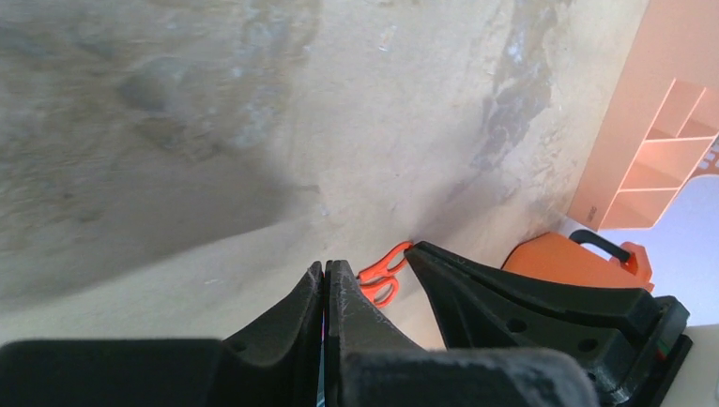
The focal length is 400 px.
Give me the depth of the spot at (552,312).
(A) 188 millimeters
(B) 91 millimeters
(A) 188 millimeters
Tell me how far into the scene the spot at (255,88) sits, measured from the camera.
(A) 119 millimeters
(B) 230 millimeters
(A) 119 millimeters
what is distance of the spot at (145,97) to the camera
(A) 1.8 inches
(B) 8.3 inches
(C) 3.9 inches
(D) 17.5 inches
(C) 3.9 inches
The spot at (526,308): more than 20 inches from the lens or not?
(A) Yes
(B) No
(B) No
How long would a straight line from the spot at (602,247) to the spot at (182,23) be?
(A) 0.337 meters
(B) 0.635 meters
(B) 0.635 meters
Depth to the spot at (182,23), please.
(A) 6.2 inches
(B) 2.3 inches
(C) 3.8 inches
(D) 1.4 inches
(C) 3.8 inches
